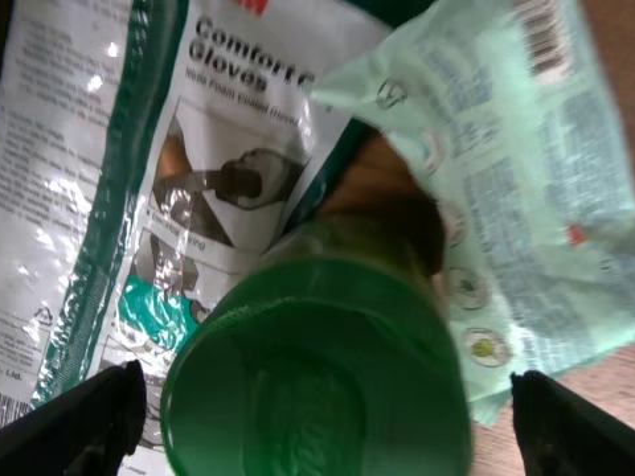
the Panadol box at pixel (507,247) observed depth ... no Panadol box in this image
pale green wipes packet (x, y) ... (521,185)
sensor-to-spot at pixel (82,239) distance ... 16.3 cm
